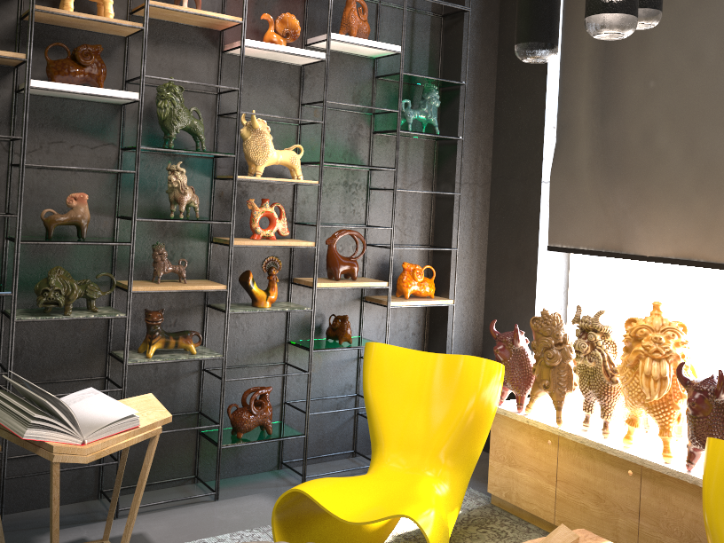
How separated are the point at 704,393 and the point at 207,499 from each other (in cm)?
241

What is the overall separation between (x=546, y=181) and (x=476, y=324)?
1.02m

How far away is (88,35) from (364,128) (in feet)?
5.43

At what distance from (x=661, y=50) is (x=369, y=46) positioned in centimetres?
154

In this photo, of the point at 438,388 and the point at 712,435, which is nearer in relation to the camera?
the point at 712,435

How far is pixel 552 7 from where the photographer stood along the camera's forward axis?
212 cm

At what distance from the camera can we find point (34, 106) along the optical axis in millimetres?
3595

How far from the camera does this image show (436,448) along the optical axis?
3.42 metres

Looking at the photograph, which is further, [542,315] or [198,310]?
[198,310]

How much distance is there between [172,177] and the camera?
148 inches

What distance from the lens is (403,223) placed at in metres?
4.86

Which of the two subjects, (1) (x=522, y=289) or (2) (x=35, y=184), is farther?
(1) (x=522, y=289)

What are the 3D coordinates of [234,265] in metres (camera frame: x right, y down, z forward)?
(-0.69, -0.03, 4.26)

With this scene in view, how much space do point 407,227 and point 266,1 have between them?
1.61 meters

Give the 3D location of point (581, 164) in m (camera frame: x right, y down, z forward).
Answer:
(1.24, -0.60, 4.37)

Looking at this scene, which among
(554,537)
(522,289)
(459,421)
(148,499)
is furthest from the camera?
(522,289)

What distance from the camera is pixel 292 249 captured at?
14.5 ft

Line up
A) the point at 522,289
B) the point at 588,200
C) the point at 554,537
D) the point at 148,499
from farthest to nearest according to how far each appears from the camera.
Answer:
the point at 522,289 > the point at 588,200 > the point at 148,499 > the point at 554,537

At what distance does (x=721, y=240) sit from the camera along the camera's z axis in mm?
3704

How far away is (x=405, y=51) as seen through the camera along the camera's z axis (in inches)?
187

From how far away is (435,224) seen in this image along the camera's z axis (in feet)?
16.4

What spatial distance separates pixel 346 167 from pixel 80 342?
1.74 m

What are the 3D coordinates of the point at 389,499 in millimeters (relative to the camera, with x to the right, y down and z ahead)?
(110, 888, 3197)
